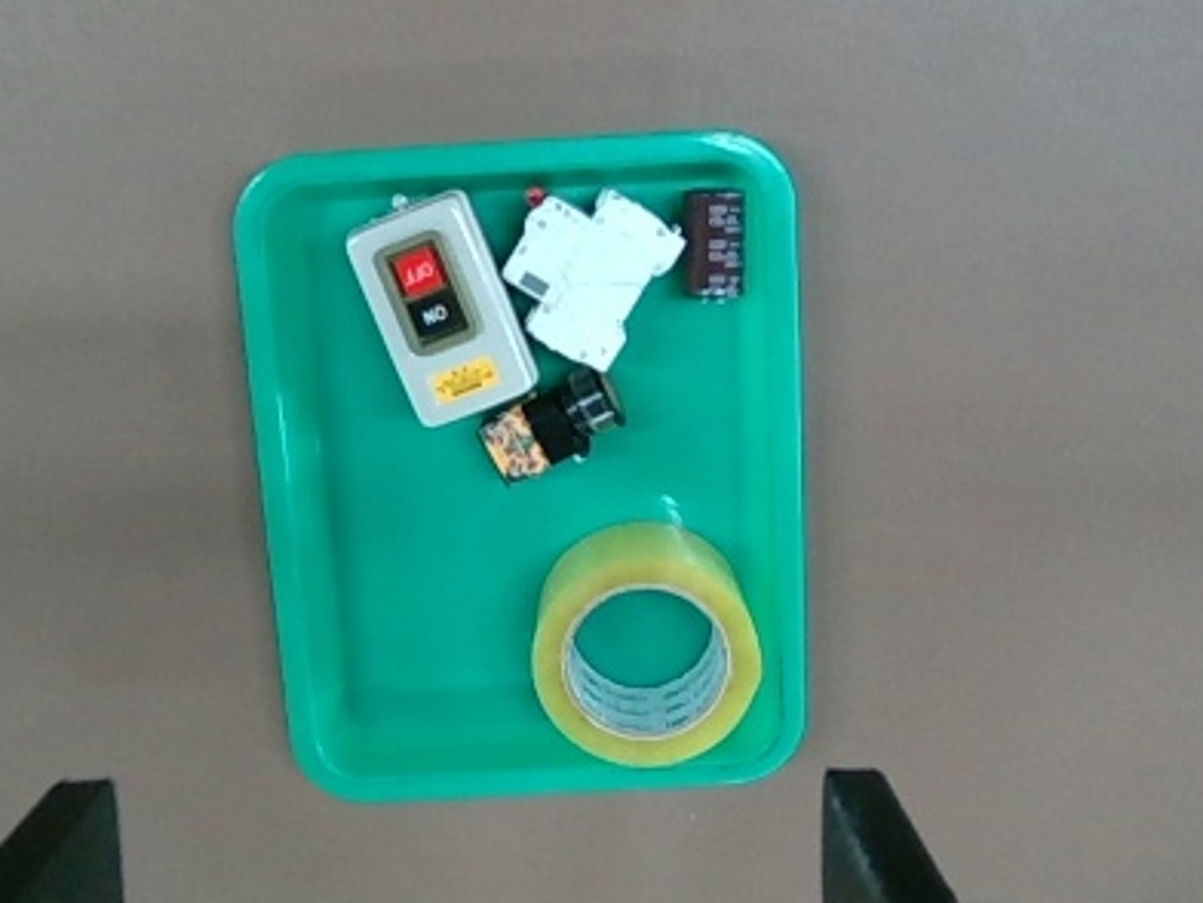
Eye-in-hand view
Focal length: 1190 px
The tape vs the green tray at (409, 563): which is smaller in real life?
The tape.
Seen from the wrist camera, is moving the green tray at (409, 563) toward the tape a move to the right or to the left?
Right.
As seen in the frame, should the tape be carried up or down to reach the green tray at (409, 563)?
Up.
